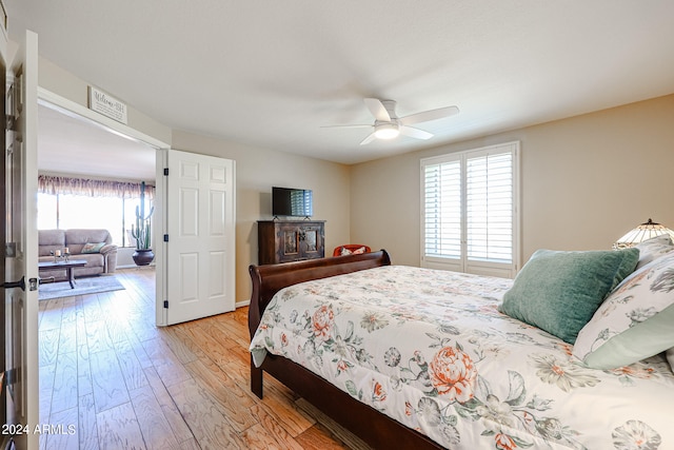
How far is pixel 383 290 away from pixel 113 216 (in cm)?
866

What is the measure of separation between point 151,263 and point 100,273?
1.50 metres

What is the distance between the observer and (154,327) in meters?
3.37

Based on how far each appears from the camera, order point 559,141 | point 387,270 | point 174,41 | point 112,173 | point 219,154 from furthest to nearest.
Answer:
point 112,173 > point 219,154 > point 559,141 > point 387,270 > point 174,41

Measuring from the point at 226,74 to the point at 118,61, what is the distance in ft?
2.51

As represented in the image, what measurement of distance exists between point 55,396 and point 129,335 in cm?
113

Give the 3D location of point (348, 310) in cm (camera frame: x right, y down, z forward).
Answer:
(6, 47, 153)

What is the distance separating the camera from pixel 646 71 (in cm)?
221

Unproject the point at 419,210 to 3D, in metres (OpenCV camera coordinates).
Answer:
(1.34, -0.24, 4.48)

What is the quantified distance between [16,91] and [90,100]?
1004mm

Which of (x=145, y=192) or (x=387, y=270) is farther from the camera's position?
(x=145, y=192)

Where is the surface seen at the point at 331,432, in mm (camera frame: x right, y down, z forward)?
(-35, 1259, 1685)

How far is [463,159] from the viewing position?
3953 mm

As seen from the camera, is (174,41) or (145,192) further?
(145,192)

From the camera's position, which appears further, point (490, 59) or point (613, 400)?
point (490, 59)

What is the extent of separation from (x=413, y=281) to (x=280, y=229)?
7.75 feet

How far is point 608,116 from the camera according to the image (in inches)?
115

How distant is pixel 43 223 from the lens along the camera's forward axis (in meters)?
6.50

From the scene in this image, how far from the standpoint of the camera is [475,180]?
12.6ft

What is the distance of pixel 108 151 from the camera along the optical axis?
493cm

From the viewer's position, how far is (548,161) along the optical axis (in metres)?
3.31

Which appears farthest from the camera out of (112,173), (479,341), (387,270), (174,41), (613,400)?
(112,173)

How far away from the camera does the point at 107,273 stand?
6641 mm
